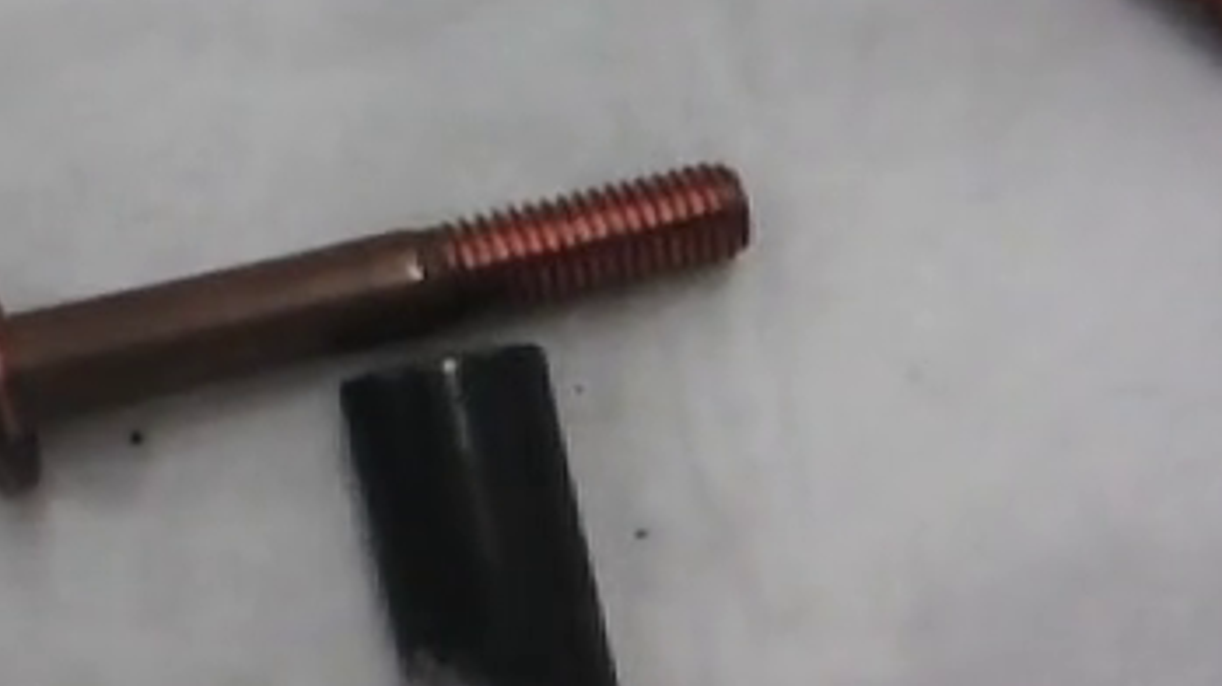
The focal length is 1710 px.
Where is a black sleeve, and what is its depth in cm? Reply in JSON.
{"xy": [481, 554], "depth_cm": 14.5}
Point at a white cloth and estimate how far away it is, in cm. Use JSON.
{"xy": [758, 134], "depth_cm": 16.4}
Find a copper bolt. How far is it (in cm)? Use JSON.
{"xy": [271, 320], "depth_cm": 14.9}
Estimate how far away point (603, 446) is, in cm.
16.2
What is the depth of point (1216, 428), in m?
0.17
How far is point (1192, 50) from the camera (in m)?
0.17
